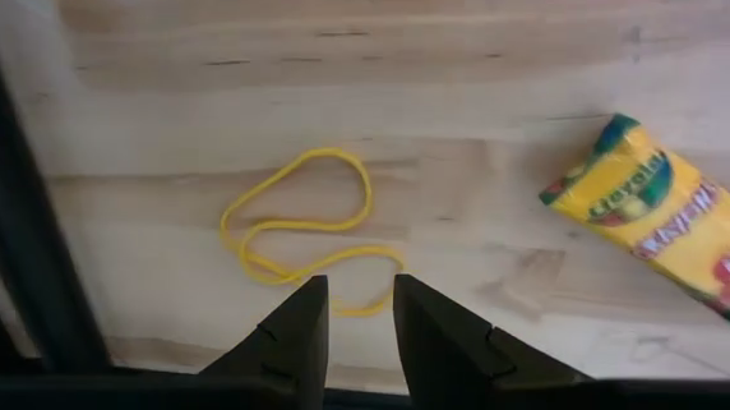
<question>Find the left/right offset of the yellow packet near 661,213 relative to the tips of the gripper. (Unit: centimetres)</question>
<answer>Close to 9.4 cm to the right.</answer>
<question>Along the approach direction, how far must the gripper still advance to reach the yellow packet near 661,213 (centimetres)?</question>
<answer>Approx. 2.3 cm.</answer>
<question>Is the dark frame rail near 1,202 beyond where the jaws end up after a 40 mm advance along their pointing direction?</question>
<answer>yes</answer>
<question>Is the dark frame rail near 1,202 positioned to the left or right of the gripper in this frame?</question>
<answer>Should be left.</answer>
